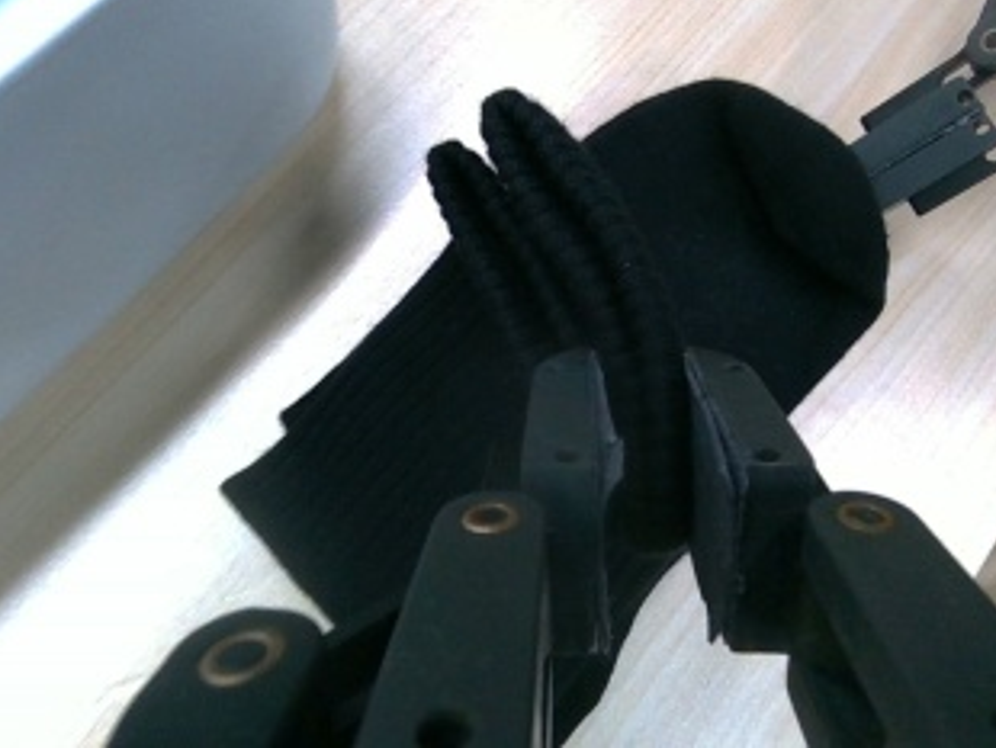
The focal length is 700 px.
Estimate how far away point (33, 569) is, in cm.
13.8
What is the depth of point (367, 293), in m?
0.158
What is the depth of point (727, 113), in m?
0.164
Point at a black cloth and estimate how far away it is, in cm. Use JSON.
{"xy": [734, 184], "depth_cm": 17.1}
